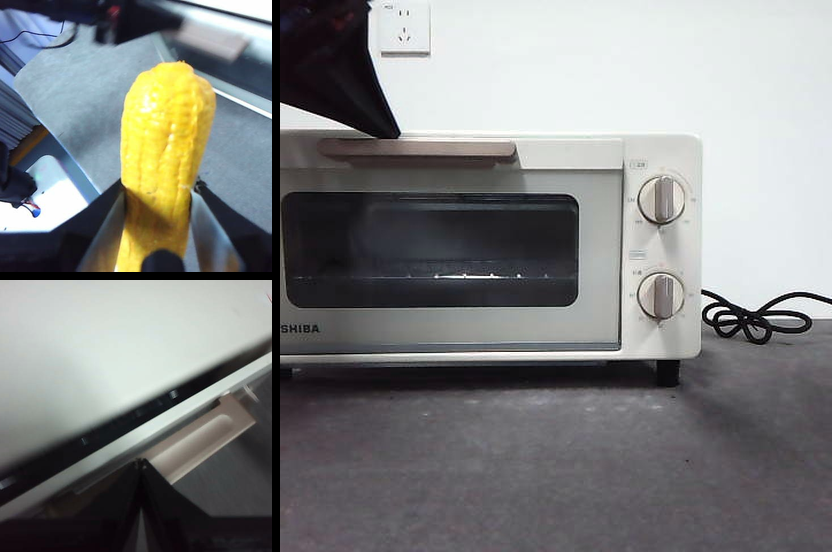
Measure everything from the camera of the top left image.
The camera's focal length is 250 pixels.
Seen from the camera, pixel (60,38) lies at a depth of 76.5cm.
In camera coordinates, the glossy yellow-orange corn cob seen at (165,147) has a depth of 9.9cm.
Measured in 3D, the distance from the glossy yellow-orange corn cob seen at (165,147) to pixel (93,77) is 55.1cm.
